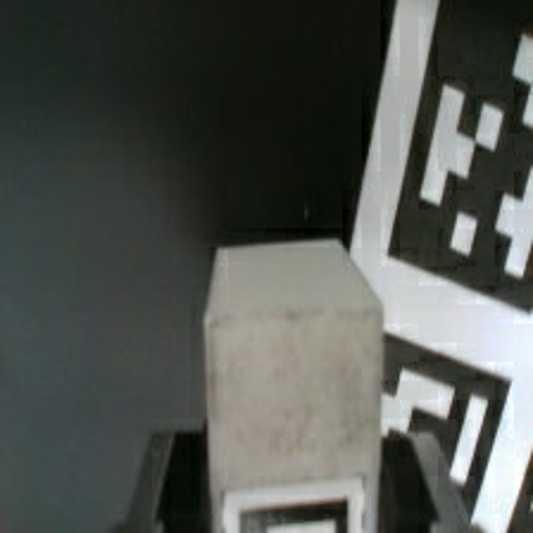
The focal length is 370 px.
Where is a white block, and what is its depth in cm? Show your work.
Pixel: (296, 346)
Edge pixels: (208, 387), (380, 384)
Size in pixels = sqrt((380 - 208)^2 + (387 - 384)^2) = 172 px
True size ≈ 2.9 cm
Distance from the camera = focal length * true size / size in pixels = 370 * 2.9 / 172 = 6.2 cm
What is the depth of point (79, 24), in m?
0.097
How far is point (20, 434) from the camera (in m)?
0.119
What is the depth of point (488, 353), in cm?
12.0
